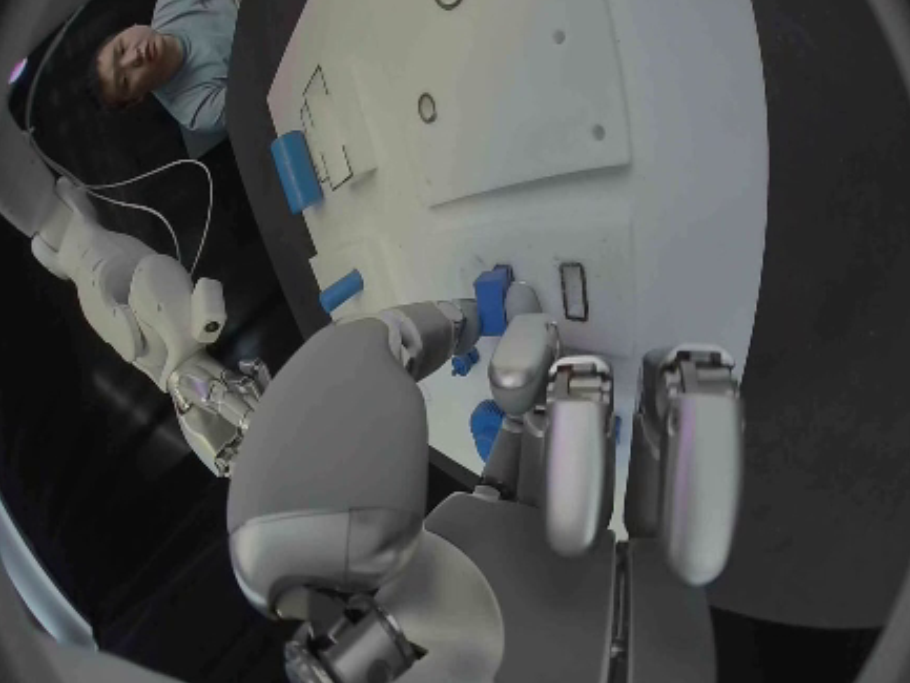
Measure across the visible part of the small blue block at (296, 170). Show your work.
True size ~ 6.0 cm
Edges: (285, 135), (308, 207)
Size in pixels = sqrt((308 - 285)**2 + (207 - 135)**2) = 76 px
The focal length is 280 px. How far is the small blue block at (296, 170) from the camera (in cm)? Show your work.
Depth = focal length * true size / size in pixels = 280 * 6.0 / 76 = 22.1 cm
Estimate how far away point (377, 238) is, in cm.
21.9
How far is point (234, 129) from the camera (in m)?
0.371
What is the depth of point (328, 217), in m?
0.255
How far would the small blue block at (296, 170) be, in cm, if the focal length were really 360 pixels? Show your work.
Depth = focal length * true size / size in pixels = 360 * 6.0 / 76 = 28.4 cm
